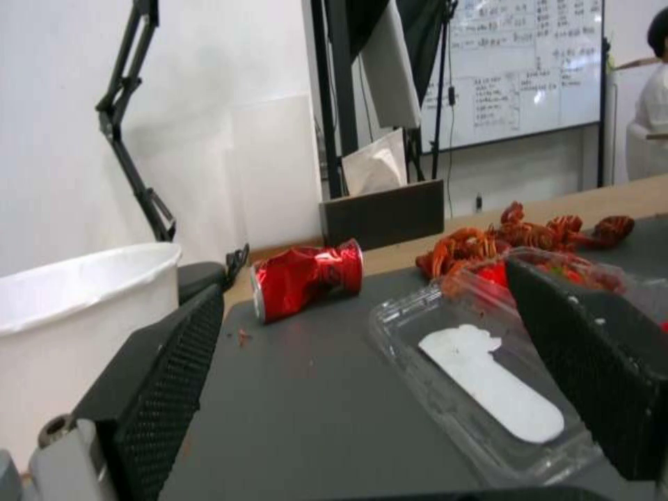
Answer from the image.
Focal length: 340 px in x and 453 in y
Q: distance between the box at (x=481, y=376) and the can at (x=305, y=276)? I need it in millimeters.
218 millimeters
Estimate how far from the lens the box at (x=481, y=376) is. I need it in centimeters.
25.3 centimeters
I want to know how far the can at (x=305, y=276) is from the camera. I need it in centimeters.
41.1 centimeters
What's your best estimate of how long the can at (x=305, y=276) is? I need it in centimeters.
13.8 centimeters
